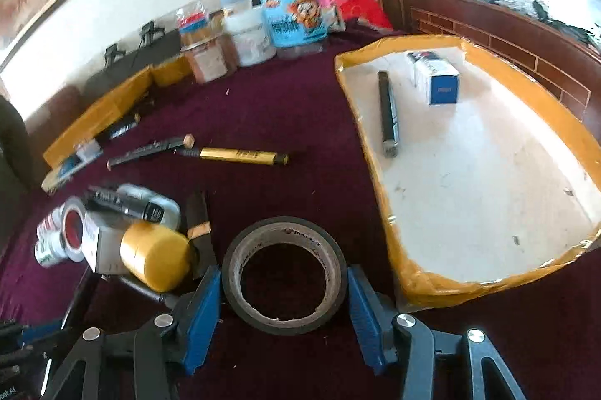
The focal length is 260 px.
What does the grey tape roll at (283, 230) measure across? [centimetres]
Something like 5.6 centimetres.

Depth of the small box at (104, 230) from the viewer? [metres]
I'd estimate 0.145 metres.

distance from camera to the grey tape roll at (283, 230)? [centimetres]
About 12.5 centimetres.

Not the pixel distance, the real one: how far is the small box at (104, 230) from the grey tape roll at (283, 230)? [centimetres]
roughly 12.3 centimetres

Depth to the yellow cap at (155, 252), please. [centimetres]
Depth: 13.5 centimetres.

